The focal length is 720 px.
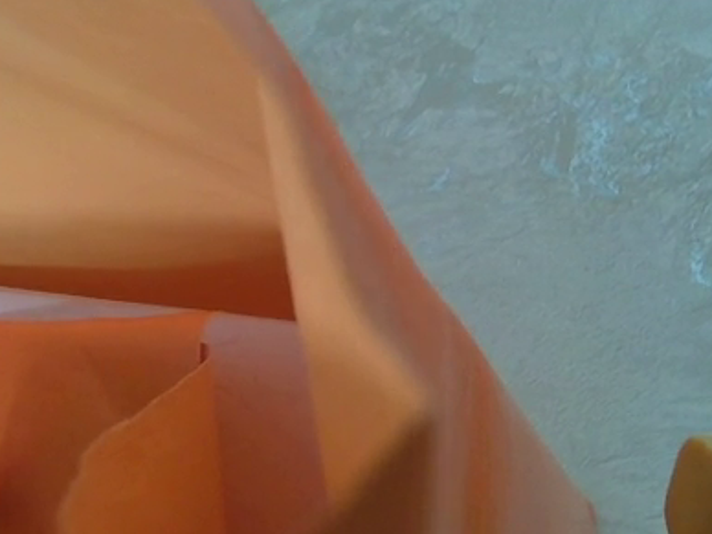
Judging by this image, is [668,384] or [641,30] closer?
[668,384]

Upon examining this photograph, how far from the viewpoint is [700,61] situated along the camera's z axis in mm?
235

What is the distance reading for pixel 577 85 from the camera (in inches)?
9.78

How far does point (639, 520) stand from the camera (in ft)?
0.66

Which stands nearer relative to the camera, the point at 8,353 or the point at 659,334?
the point at 8,353

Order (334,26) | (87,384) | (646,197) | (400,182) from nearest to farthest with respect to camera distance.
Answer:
(87,384)
(646,197)
(400,182)
(334,26)

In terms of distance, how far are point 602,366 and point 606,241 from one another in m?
0.04

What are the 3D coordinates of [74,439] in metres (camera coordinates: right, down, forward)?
(-0.039, 0.024, 0.101)

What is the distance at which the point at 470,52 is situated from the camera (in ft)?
0.88

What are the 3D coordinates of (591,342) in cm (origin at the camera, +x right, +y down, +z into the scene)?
(7.0, 2.2, 22.0)

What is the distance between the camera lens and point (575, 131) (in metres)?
0.24

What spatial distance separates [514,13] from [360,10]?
6.5 cm

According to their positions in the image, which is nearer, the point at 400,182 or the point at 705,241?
the point at 705,241

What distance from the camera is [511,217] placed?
24.2cm

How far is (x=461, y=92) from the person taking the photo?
26.4 cm

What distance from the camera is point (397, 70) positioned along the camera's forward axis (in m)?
0.28

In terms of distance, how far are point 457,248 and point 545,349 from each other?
0.145 feet

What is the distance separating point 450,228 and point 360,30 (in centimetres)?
9.9

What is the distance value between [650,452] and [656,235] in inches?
2.50

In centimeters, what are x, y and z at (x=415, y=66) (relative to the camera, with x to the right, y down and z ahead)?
(2.3, -7.7, 27.6)

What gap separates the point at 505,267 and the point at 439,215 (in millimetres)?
30

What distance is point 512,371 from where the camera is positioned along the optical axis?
0.23 meters

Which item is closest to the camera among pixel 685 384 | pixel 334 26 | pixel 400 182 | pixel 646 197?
pixel 685 384
